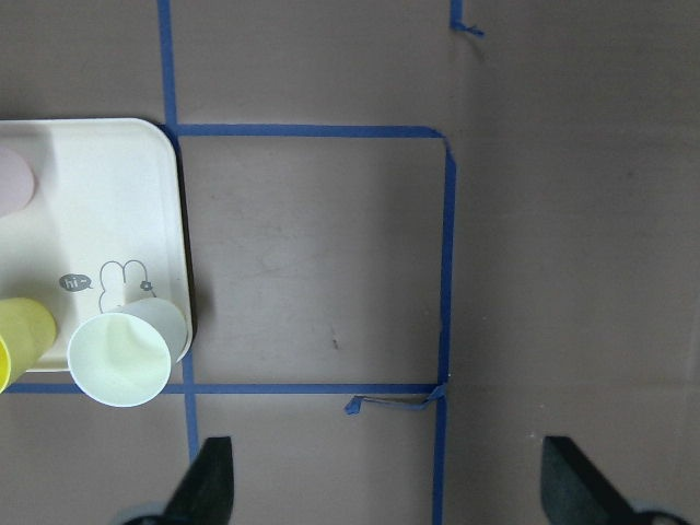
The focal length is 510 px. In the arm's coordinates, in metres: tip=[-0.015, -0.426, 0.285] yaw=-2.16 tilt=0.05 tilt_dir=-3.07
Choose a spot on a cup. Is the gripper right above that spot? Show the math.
Cup: at (125, 350)
Where the gripper would land: (357, 276)
Gap right in the picture ≈ -0.209 m
Gap up in the picture ≈ -0.059 m
Picture right, in the arm's axes = (cos(yaw), sin(yaw)) = (cos(-2.16), sin(-2.16)) = (-0.556, -0.831)
Picture up, in the arm's axes = (-sin(yaw), cos(yaw)) = (0.831, -0.556)
Move = gap right * picture right + gap up * picture up = -0.209 * (-0.556, -0.831) + (-0.059) * (0.831, -0.556) = (0.067, 0.206) m
Target = tip + move = (-0.015, -0.426) + (0.067, 0.206) = (0.052, -0.220) m
Distance to move = sqrt(0.067^2 + 0.206^2) = 0.217 m
Lined up (within 0.02 m)? 0.217 >= 0.02, so no
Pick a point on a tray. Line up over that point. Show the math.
Tray: at (95, 245)
Where the gripper would land: (357, 276)
Gap right in the picture ≈ -0.232 m
Gap up in the picture ≈ 0.035 m
Picture right, in the arm's axes = (cos(yaw), sin(yaw)) = (cos(-2.16), sin(-2.16)) = (-0.556, -0.831)
Picture up, in the arm's axes = (-sin(yaw), cos(yaw)) = (0.831, -0.556)
Move = gap right * picture right + gap up * picture up = -0.232 * (-0.556, -0.831) + 0.035 * (0.831, -0.556) = (0.158, 0.173) m
Target = tip + move = (-0.015, -0.426) + (0.158, 0.173) = (0.143, -0.253) m
Distance to move = sqrt(0.158^2 + 0.173^2) = 0.234 m
Already lined up (within 0.02 m)? 0.234 >= 0.02, so no
